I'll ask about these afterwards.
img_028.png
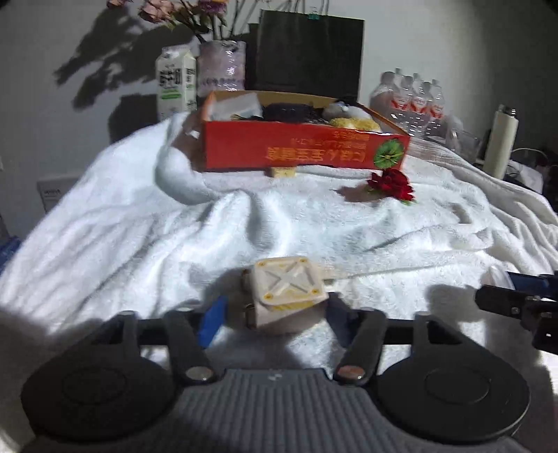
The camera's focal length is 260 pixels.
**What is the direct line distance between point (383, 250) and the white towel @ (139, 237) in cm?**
21.1 centimeters

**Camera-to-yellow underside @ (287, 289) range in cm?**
I'd estimate 14.2 centimeters.

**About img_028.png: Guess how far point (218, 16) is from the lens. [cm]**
About 40.9 centimeters.

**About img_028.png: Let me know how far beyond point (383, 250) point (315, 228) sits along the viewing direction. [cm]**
by 5.0 centimeters

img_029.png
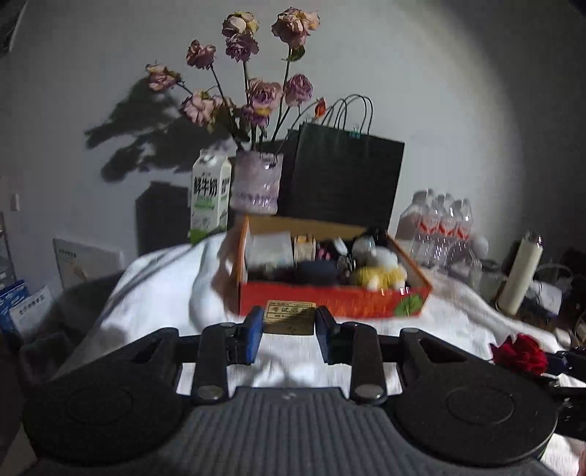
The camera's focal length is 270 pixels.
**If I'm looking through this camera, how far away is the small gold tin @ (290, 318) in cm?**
I'd say 13.8 centimeters.

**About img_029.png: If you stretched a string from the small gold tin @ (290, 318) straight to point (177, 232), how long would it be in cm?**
About 77.4 centimeters apart.

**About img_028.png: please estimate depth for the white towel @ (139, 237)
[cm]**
21.5 centimeters.

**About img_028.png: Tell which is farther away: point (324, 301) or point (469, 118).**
Point (469, 118).

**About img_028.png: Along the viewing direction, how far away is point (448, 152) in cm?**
Roughly 42.7 centimeters.

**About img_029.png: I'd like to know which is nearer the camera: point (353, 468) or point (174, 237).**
Point (353, 468) is nearer.

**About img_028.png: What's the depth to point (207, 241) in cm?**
Estimated at 20.4 centimeters.

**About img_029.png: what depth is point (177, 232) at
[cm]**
It's 81.8 centimeters away.

